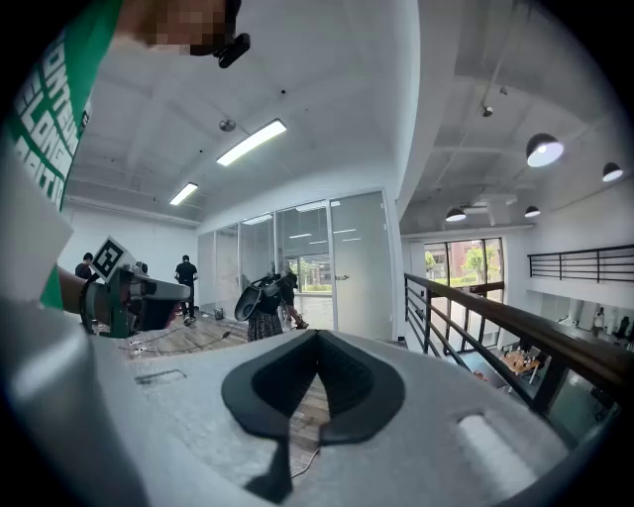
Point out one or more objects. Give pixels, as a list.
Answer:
- glass door (362, 266)

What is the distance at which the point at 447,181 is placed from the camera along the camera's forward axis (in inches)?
120.86

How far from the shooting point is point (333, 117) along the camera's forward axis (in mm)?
1975

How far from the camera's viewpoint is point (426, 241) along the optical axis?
4349mm

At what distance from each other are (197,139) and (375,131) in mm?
3260

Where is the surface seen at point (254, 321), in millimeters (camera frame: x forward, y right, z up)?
(1714, -814, -864)

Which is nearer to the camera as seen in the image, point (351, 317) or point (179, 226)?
point (351, 317)

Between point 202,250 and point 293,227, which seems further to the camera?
point 202,250

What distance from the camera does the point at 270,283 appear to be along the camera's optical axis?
5.847ft

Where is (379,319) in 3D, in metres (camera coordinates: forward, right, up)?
(2.050, 0.922, -0.996)

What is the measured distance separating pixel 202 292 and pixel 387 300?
4.831 m

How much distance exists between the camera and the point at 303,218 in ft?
8.479

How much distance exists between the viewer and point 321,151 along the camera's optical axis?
8.229ft

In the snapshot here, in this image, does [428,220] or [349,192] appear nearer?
[349,192]

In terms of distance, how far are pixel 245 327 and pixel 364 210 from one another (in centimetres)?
324.1

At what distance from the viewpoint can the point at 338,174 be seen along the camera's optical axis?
2365mm

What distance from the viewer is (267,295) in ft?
5.598

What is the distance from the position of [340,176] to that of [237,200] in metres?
2.528
